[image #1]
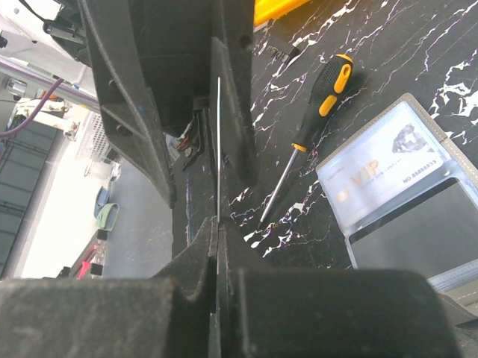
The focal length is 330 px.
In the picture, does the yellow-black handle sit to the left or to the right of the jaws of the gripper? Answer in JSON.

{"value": "right"}

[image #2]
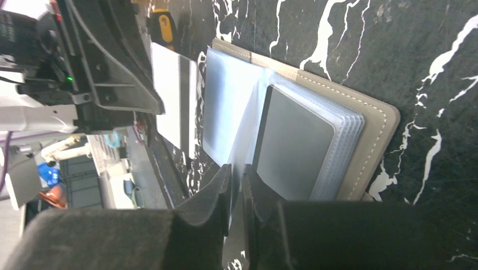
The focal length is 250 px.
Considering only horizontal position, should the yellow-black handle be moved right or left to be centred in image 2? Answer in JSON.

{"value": "right"}

